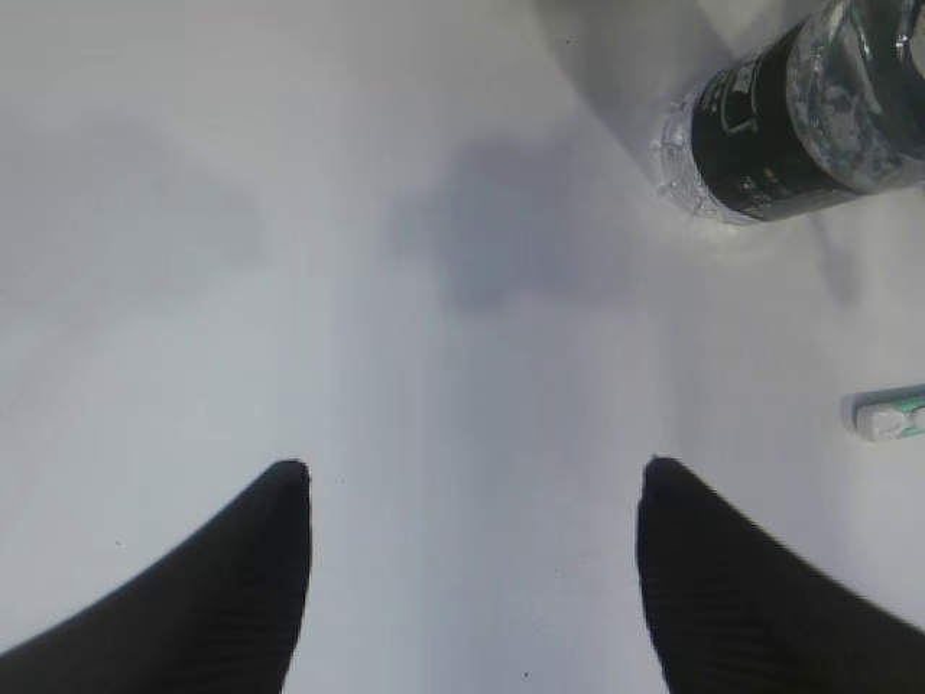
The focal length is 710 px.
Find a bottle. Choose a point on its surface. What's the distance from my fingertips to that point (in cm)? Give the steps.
Where the fingertips would meet: at (476, 510), depth ≈ 12.0 cm
Bottle: at (811, 126), depth ≈ 20.2 cm
Forward = object depth - fingertip depth = 20.2 - 12.0 = 8.2 cm
Right of the fingertips ≈ 9.6 cm
Down from the fingertips ≈ -8.7 cm
Distance = √(forward² + right² + down²) = √(8.2² + 9.6² + (-8.7)²) = 15.3 cm
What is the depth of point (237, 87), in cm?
25.7
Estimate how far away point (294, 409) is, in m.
0.262
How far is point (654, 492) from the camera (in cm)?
11.0
